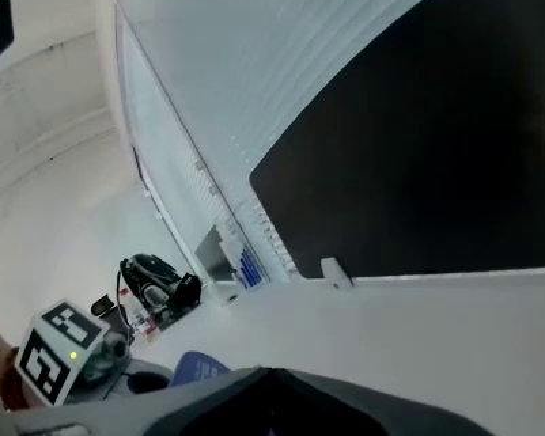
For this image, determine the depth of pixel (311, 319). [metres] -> Approximately 0.261 metres.
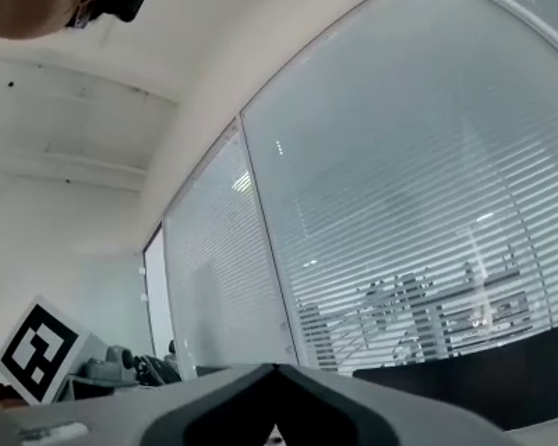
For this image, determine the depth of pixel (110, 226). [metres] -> Approximately 2.125 metres.
